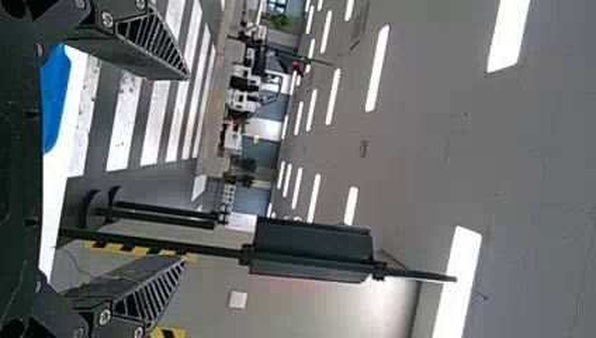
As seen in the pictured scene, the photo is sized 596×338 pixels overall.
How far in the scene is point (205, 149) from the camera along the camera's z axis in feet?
19.767

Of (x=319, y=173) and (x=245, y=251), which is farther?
(x=319, y=173)

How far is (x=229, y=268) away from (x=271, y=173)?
6.422 m

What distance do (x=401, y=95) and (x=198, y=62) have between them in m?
2.903

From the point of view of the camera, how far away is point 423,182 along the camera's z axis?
9.172 ft

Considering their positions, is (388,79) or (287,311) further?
(388,79)

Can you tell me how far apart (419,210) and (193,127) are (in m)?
3.654

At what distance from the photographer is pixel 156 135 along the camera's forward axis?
319.7cm

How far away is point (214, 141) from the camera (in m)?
6.059

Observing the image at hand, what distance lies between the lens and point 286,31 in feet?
27.134

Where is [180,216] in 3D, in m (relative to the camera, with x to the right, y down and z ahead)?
(-0.981, 0.407, 2.524)

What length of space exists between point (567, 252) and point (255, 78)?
6244mm

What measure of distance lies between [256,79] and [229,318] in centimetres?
551.0

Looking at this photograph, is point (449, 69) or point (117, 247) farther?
point (449, 69)

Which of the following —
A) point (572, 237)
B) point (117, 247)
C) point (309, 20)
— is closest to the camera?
point (572, 237)

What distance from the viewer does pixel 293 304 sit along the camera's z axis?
2337 mm

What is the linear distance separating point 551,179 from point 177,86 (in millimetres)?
3614

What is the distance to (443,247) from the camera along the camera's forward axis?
2388 millimetres

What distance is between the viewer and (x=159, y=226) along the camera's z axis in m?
2.352

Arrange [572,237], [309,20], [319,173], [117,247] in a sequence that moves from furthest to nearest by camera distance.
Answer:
[309,20], [319,173], [117,247], [572,237]

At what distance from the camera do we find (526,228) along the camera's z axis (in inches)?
68.20

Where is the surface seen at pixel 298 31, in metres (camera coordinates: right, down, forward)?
(0.001, -3.728, 8.342)

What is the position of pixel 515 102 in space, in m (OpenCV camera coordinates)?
(1.408, -0.424, 1.962)
